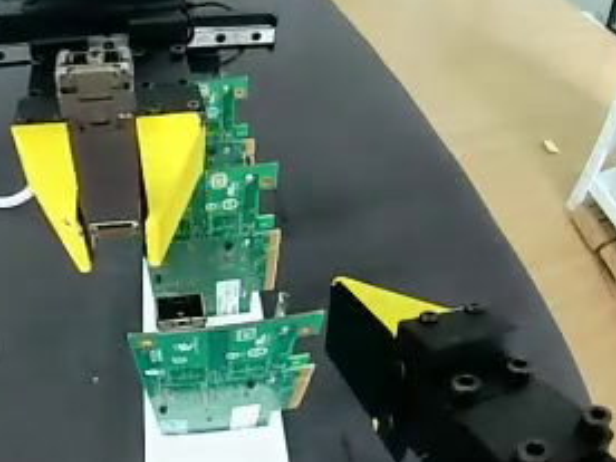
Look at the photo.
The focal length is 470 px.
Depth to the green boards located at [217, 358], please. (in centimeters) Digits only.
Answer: 16.4
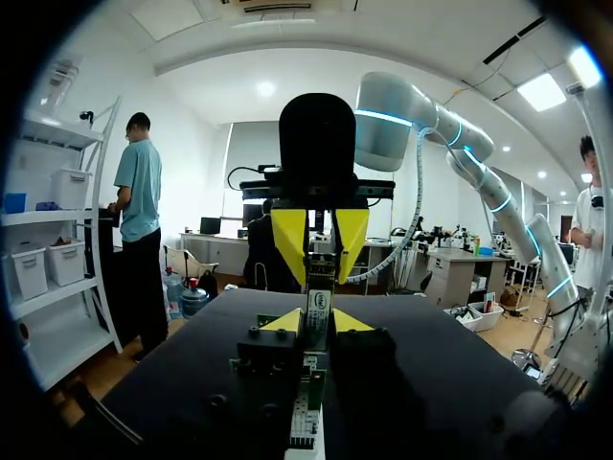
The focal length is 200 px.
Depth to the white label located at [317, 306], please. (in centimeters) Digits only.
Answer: 10.0
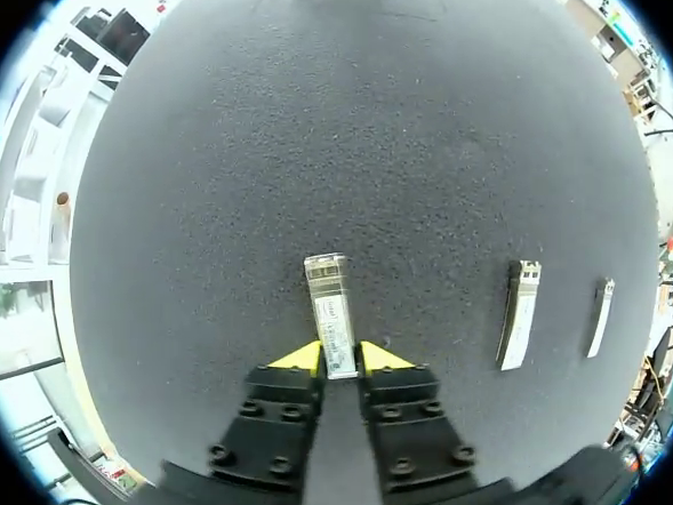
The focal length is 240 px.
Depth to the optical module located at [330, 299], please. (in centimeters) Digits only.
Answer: 9.9
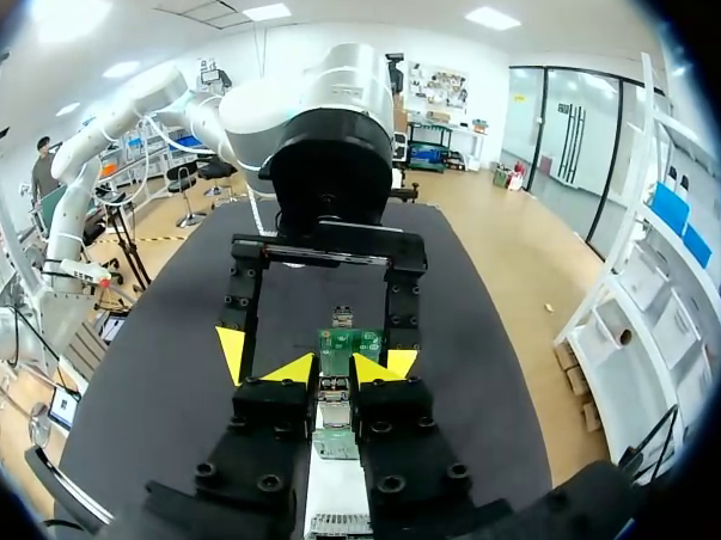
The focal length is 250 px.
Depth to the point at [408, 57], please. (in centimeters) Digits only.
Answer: 260.8
